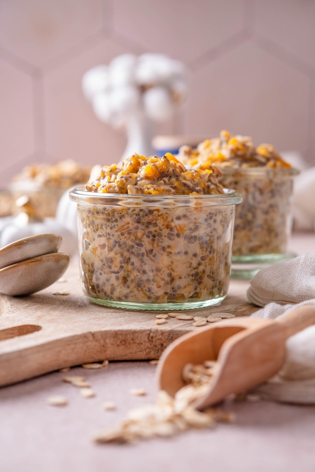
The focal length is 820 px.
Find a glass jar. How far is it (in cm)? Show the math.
Position in the image: (156, 249)
Edge pixels: (79, 247), (231, 250)
Apparent span = √((231 − 79)² + (250 − 247)²) = 152 px
Actual span ≈ 9.3 cm
Distance from the camera = focal length × actual span / apparent span = 820 × 9.3 / 152 = 50.2 cm
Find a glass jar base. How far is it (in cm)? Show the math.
Position in the image: (157, 305)
Edge pixels: (90, 301), (219, 304)
Apparent span = √((219 − 90)² + (304 − 301)²) = 129 px
Actual span ≈ 8.1 cm
Distance from the camera = focal length × actual span / apparent span = 820 × 8.1 / 129 = 51.5 cm
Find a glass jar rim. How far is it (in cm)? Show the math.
Position in the image: (155, 199)
Edge pixels: (70, 198), (242, 199)
Apparent span = √((242 − 70)² + (199 − 198)²) = 172 px
Actual span ≈ 10.5 cm
Distance from the camera = focal length × actual span / apparent span = 820 × 10.5 / 172 = 50.1 cm
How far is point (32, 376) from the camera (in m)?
0.450
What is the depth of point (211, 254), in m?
0.509
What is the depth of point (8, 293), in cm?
53.8
